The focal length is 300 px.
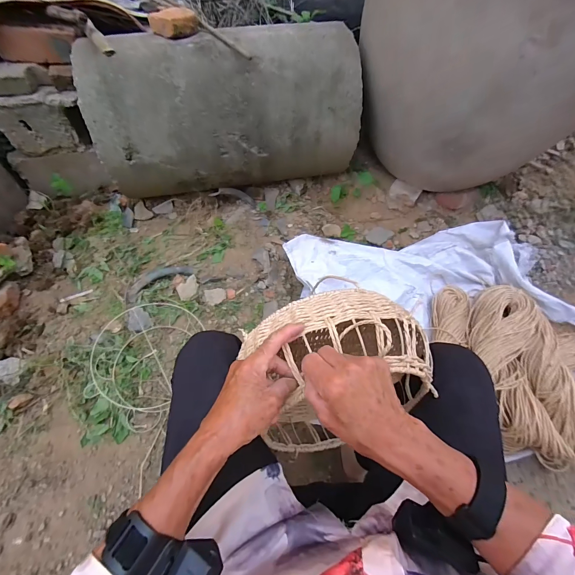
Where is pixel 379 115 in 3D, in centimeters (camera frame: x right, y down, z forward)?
(35.8, -67.4, 118.5)

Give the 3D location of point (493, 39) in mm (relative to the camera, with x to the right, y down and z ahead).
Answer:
(501, -604, 746)

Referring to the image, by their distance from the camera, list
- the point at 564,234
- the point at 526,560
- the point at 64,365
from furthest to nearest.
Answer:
1. the point at 564,234
2. the point at 64,365
3. the point at 526,560

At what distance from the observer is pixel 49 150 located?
1114mm

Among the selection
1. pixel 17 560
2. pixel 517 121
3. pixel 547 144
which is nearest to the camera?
pixel 17 560

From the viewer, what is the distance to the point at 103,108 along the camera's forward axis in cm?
87.1

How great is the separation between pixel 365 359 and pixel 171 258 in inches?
38.22

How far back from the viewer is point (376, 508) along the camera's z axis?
340 millimetres

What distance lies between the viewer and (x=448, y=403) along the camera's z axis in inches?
16.70

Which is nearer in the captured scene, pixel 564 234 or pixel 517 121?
pixel 517 121

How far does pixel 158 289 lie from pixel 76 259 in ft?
1.177

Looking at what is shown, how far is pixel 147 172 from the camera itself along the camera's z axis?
1024 mm

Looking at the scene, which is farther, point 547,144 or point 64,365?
point 547,144

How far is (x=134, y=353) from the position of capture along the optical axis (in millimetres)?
905

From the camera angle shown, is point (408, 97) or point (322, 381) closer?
point (322, 381)

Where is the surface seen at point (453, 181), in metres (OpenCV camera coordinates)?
(0.646, -0.416, 1.191)

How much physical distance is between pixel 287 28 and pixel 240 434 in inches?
48.36

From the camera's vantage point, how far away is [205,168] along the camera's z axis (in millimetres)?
1064

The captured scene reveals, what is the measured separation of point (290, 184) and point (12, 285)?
1.092 metres

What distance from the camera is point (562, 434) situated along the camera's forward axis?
0.768 m

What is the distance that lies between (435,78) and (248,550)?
3.858 feet

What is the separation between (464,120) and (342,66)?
16.43 inches

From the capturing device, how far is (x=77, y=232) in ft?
3.744
